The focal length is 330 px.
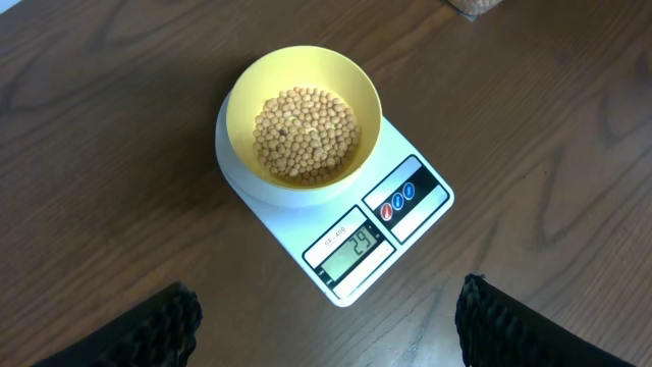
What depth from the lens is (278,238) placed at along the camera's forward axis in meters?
0.29

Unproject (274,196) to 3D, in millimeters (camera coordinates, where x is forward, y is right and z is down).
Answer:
(280, -46, 10)

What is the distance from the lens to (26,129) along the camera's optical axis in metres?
0.33

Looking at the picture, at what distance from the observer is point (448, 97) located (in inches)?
13.92

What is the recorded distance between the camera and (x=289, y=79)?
292 millimetres

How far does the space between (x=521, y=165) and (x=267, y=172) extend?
0.26m

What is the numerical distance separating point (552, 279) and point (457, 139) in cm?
16.2

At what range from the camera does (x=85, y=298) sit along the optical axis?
0.30 m

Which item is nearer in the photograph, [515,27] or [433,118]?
[433,118]

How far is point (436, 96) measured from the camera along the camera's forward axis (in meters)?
0.35

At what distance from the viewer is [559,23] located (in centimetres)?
38.1

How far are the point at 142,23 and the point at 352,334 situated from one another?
0.39m

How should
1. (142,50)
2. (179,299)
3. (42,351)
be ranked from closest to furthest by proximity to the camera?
(179,299) → (42,351) → (142,50)

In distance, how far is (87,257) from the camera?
0.30 meters

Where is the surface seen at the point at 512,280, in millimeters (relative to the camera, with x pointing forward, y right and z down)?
(311, 174, 92)

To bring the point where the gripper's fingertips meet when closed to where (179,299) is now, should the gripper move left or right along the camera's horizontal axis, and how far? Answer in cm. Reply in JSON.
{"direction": "left", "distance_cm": 3.9}

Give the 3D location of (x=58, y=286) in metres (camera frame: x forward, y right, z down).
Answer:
(0.297, -0.245, 0.093)

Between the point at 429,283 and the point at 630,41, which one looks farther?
the point at 630,41

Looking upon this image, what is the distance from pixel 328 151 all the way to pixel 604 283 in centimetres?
29.2

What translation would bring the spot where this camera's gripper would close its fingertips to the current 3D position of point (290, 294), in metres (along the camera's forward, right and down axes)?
(0.207, -0.034, 0.067)

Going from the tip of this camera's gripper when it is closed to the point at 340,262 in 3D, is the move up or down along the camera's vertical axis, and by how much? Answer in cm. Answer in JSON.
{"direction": "down", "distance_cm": 3.5}

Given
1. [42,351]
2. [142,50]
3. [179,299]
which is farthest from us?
[142,50]

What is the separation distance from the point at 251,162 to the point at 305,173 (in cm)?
4.6

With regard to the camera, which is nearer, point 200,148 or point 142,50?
point 200,148

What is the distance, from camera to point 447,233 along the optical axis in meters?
0.32

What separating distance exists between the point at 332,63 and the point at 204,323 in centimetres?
25.3

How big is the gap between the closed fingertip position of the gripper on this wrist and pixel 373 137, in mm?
184
